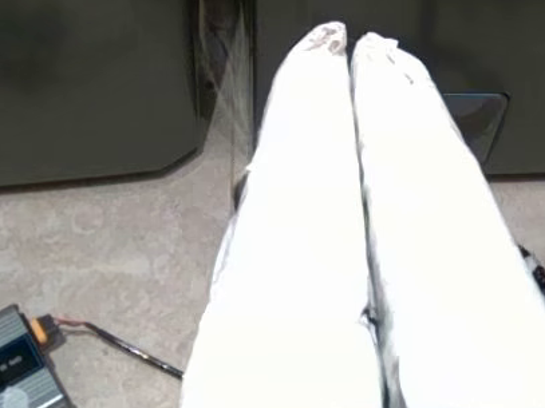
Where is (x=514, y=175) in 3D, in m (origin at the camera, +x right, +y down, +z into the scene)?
(0.242, -0.030, 0.883)

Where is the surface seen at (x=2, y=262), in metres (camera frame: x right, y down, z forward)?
(-0.253, 0.054, 0.835)

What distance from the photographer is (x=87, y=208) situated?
0.87 meters

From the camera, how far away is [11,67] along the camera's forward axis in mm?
715

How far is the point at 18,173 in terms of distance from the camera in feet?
2.75

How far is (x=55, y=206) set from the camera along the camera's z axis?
34.17 inches

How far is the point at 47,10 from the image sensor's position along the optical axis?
66.8 cm

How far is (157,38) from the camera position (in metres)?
0.72

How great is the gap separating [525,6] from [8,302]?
0.52 m

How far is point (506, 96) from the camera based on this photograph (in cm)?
77.4

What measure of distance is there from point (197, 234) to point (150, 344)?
118 millimetres

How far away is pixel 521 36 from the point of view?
70.9 centimetres

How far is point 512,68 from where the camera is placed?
742mm

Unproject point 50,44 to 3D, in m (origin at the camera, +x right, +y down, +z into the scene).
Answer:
(-0.178, -0.129, 0.700)
